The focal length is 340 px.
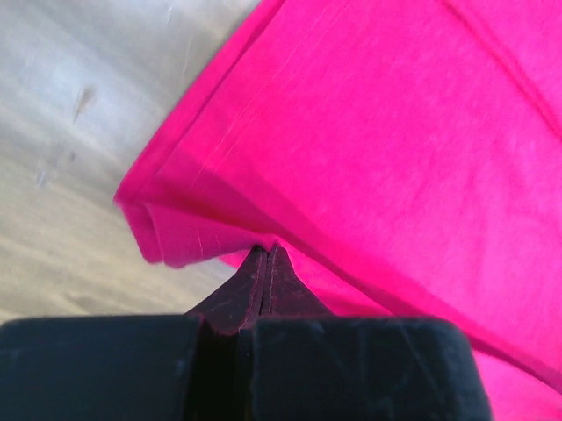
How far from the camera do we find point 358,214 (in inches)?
7.76

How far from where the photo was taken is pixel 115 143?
0.503 feet

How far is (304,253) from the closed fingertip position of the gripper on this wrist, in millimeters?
54

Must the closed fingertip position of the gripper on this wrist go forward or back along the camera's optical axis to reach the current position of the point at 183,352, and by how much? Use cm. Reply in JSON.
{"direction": "back", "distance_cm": 11.5}

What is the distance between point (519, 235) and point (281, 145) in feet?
0.579

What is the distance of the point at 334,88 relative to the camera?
16.3 centimetres

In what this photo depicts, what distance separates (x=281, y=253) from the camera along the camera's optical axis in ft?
0.430

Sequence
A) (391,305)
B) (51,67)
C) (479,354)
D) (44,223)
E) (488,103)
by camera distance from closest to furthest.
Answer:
(51,67) < (44,223) < (488,103) < (391,305) < (479,354)

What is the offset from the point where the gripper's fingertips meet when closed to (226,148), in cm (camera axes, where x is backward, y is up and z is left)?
(-1.5, 4.8, 2.1)

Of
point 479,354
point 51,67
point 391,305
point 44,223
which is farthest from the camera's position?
point 479,354

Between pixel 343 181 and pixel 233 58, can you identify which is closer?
pixel 233 58

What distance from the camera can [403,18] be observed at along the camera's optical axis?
155 millimetres

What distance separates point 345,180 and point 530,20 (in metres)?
0.118

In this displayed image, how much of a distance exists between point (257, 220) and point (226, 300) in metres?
0.099

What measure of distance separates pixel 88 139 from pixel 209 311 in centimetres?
11.4

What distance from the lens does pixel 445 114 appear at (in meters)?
0.182

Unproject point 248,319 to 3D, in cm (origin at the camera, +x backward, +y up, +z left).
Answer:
(-7.3, -2.2, 0.7)

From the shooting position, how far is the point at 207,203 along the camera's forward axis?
174mm

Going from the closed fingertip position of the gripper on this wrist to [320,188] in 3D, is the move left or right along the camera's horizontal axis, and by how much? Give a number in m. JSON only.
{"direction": "right", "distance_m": 0.025}

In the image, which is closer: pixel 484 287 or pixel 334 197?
pixel 334 197

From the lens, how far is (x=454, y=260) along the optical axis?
0.227m

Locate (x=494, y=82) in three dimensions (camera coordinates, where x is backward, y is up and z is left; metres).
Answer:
(-0.179, 0.070, -0.112)

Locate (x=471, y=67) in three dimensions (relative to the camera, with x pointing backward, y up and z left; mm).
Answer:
(-173, 76, -96)

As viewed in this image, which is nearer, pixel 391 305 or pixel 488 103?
pixel 488 103

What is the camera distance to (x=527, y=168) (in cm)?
20.5

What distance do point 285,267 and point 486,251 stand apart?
0.584ft

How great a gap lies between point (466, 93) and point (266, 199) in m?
0.119
